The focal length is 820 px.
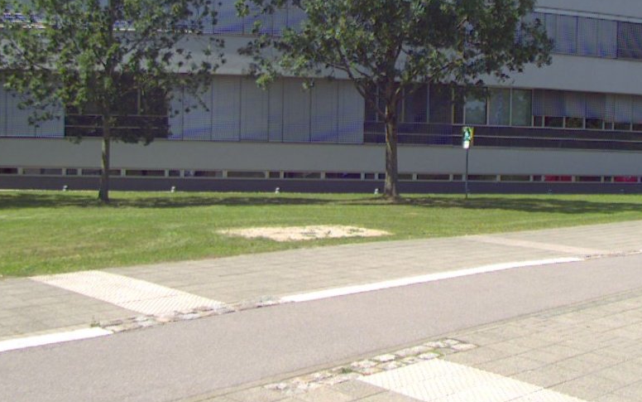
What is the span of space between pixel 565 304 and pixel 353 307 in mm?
2164

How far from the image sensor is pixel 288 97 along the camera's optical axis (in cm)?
3451

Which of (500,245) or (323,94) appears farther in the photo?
(323,94)

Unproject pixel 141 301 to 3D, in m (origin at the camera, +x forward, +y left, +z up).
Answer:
(7.86, 1.73, -0.93)

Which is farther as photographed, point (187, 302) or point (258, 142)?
point (258, 142)

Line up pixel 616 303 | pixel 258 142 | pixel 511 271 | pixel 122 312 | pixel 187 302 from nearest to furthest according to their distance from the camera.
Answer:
pixel 122 312
pixel 187 302
pixel 616 303
pixel 511 271
pixel 258 142

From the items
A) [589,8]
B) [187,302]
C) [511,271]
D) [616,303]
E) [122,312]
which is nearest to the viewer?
[122,312]

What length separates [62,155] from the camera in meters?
33.1

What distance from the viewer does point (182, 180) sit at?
111 ft

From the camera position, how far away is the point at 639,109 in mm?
40764

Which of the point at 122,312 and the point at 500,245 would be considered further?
the point at 500,245

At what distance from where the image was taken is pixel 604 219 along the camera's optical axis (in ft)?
64.3

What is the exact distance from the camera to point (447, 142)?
3665 cm

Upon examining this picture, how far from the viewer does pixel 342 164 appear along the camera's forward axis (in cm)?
3515

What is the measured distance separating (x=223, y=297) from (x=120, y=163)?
2631 cm

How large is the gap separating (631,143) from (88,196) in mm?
26795

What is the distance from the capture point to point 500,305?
820cm

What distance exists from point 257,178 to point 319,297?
86.0 feet

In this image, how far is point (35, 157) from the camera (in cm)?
3301

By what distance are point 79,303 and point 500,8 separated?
1796 cm

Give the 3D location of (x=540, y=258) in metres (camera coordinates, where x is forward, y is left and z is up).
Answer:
(11.93, -3.14, -0.78)

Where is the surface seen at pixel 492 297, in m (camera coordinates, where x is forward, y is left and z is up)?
(8.59, -1.77, -0.95)

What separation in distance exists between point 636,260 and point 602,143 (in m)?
29.4
